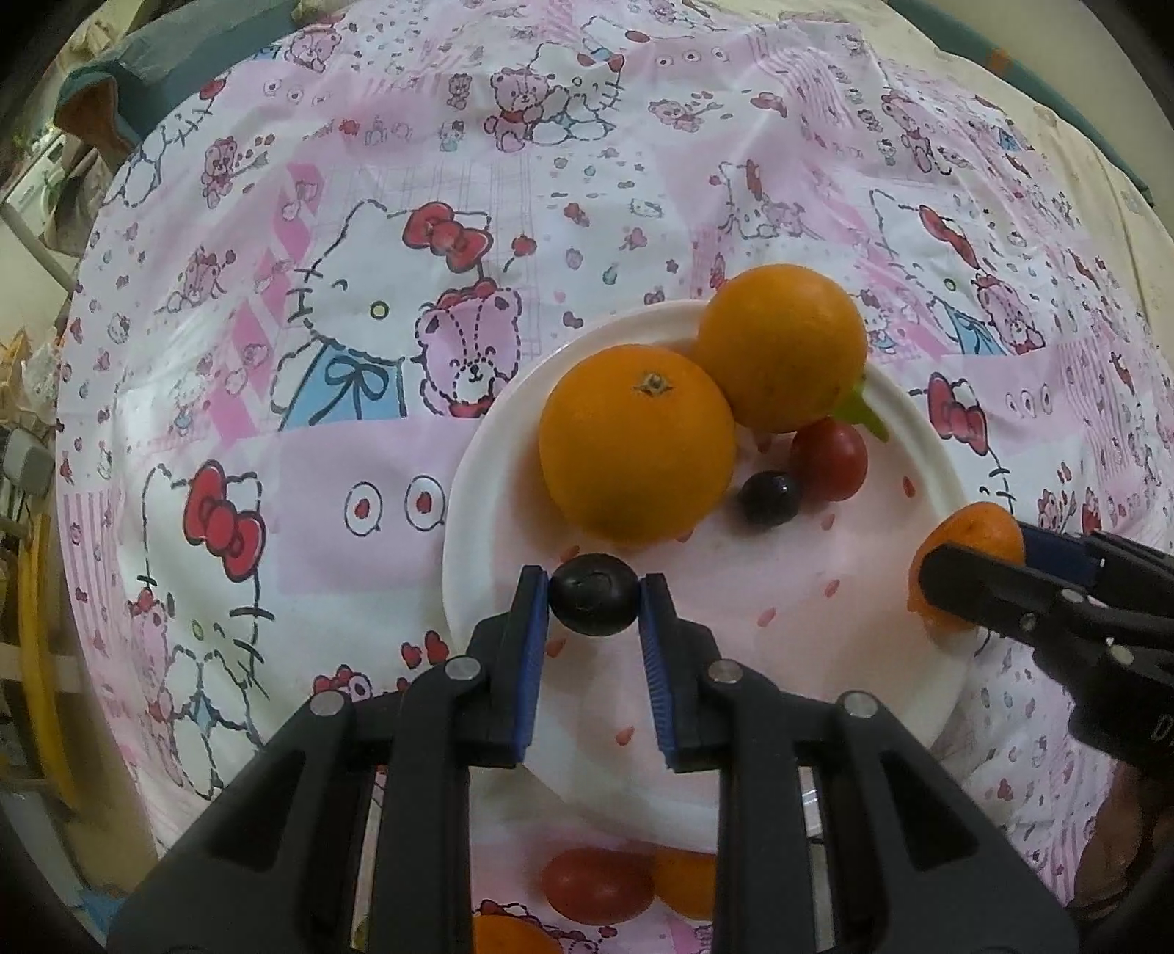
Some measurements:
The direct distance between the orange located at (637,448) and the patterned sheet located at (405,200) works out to 7.4 inches.
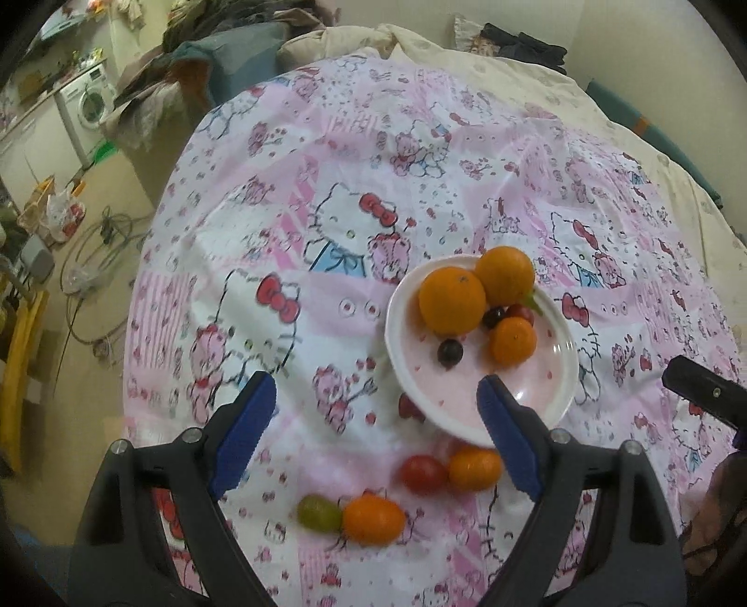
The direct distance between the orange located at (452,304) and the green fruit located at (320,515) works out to 7.5 inches.
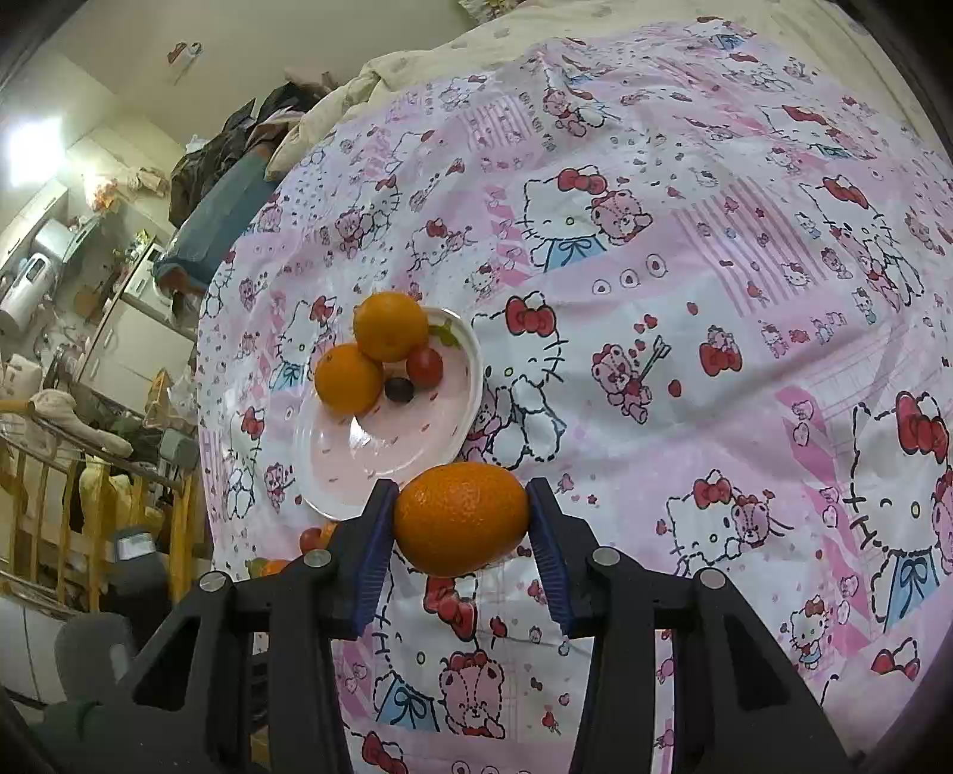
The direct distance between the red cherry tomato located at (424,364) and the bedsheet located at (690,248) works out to 8.8 inches.
